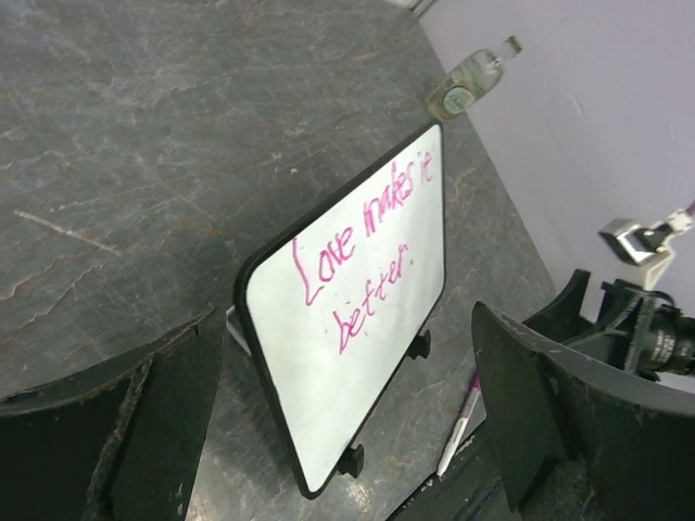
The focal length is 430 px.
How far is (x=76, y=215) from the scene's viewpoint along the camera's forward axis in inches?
12.19

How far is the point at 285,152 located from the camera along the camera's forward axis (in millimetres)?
472

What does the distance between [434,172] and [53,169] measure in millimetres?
326

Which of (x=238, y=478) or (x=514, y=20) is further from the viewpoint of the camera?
(x=514, y=20)

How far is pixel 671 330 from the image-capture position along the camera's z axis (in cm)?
38.5

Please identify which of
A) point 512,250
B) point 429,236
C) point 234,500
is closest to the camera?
point 234,500

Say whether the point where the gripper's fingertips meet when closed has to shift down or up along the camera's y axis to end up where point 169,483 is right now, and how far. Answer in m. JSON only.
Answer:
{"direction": "down", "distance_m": 0.035}

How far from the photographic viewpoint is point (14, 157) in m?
0.298

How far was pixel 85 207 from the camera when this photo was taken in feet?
1.035

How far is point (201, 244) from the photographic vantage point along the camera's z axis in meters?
0.365

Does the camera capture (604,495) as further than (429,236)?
No

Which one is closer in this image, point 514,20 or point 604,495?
point 604,495

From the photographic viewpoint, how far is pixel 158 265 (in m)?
0.334

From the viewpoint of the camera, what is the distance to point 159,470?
96 mm

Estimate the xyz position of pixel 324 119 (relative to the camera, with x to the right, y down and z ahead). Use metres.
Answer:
(-0.038, -0.180, 0.541)

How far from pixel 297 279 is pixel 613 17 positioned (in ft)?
2.435

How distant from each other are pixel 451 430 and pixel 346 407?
0.629 ft

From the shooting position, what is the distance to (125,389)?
0.263 ft

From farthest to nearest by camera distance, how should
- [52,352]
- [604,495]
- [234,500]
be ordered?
[234,500] > [52,352] > [604,495]

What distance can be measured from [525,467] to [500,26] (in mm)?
882

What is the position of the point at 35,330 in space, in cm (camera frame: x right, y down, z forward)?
(-20.3, 4.4, 26.8)

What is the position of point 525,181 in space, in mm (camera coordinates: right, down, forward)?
(329, -154, 818)

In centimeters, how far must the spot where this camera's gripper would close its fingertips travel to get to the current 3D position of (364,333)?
19.7

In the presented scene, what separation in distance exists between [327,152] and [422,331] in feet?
0.802

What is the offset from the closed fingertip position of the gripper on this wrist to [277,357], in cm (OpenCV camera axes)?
(-4.2, 3.6, 9.6)

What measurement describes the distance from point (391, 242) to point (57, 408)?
31.1 cm

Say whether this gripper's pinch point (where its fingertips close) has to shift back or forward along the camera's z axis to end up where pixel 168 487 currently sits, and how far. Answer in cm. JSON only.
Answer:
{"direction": "back", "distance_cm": 4.7}
